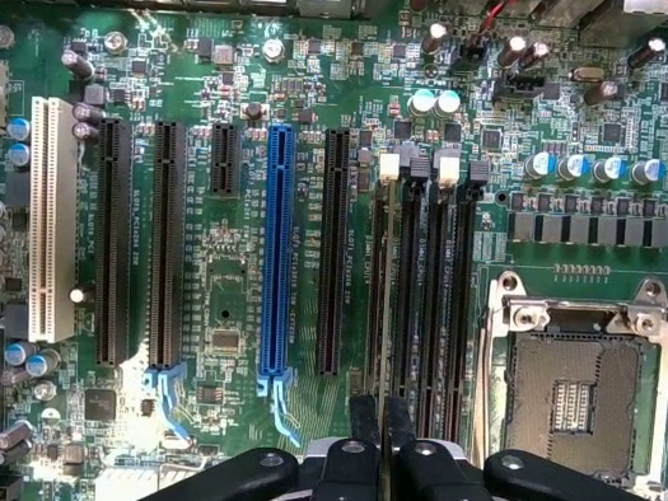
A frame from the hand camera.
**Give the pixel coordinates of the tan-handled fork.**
not visible

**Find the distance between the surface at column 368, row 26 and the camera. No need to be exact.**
0.19 m

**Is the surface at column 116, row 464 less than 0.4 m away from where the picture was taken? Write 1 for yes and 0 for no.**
1

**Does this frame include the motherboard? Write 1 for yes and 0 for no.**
1

